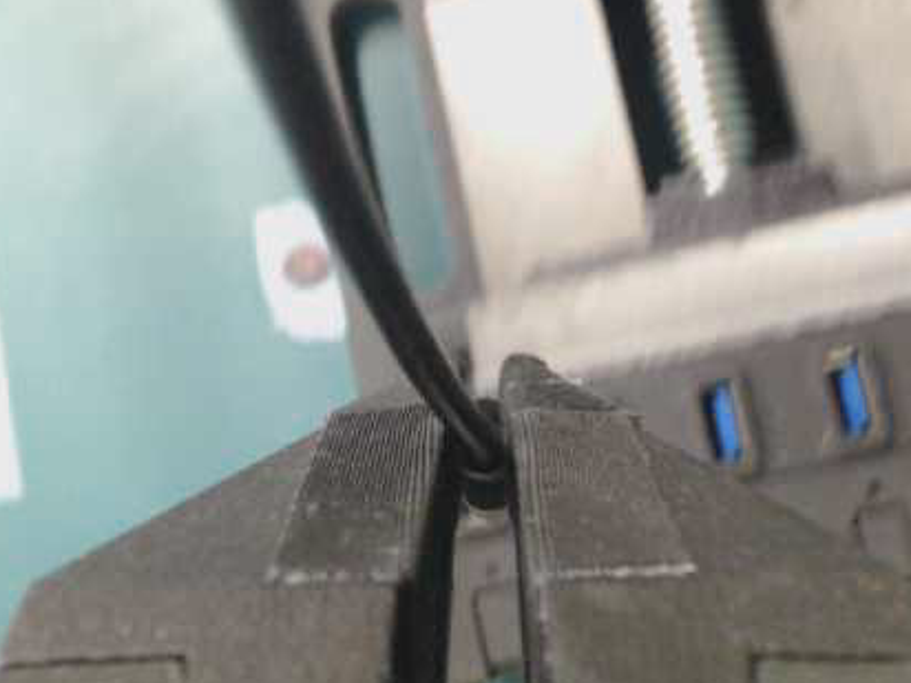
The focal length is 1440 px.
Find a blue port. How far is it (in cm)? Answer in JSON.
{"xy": [721, 414], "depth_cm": 23.4}
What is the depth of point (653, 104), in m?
0.30
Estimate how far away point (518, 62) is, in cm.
27.7
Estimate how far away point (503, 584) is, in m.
0.23
